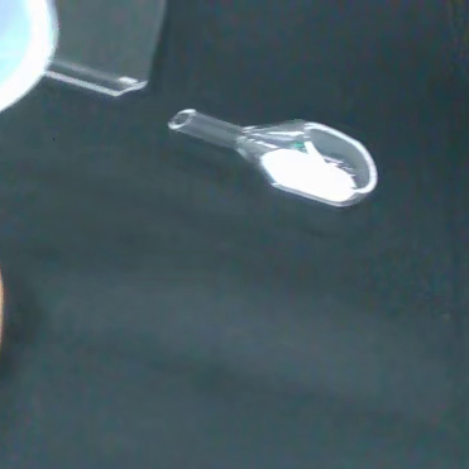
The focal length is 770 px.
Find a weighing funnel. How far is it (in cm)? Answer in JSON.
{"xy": [305, 159], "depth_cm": 39.6}
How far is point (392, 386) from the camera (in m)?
0.35
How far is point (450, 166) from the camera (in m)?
0.43
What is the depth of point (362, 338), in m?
0.36
